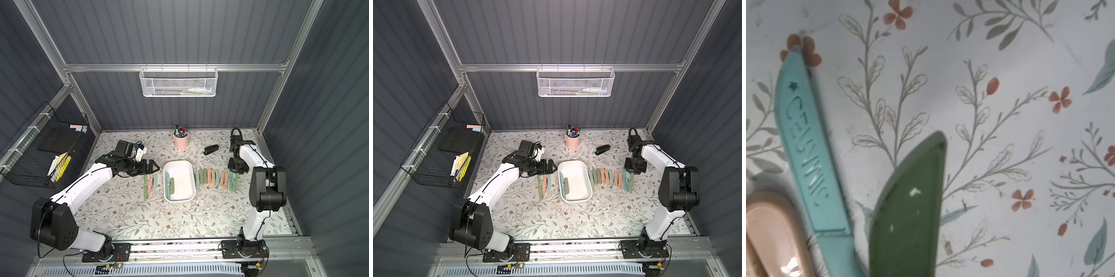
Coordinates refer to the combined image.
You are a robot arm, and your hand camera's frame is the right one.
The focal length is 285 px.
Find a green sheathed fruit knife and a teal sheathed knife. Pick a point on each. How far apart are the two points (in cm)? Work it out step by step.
Green sheathed fruit knife: pixel (908, 219), depth ≈ 8.3 cm
Teal sheathed knife: pixel (813, 165), depth ≈ 13.5 cm
Difference in the image plane ≈ 4.6 cm
Depth difference = 13.5 − 8.3 = 5.2 cm
Distance = √(difference in the image plane² + depth difference²) = √(4.6² + 5.2²) = 6.9 cm
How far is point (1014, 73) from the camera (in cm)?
14.1
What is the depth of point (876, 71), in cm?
13.1
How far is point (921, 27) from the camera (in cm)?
12.9
